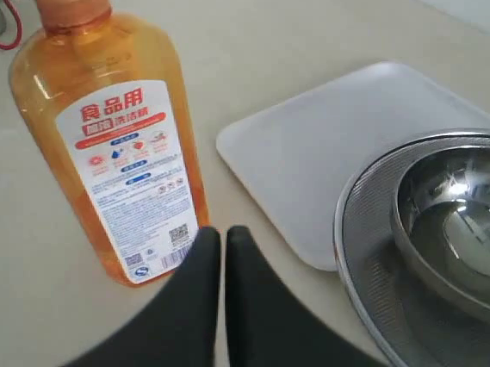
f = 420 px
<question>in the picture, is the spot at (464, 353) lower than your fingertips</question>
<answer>yep</answer>
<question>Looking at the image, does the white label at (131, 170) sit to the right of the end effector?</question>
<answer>nope</answer>
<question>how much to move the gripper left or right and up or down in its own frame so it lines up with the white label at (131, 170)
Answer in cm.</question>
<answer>left: 5.8, down: 3.5</answer>
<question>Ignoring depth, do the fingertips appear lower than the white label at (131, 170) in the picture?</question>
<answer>yep</answer>
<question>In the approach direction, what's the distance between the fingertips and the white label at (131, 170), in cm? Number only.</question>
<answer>13.8</answer>
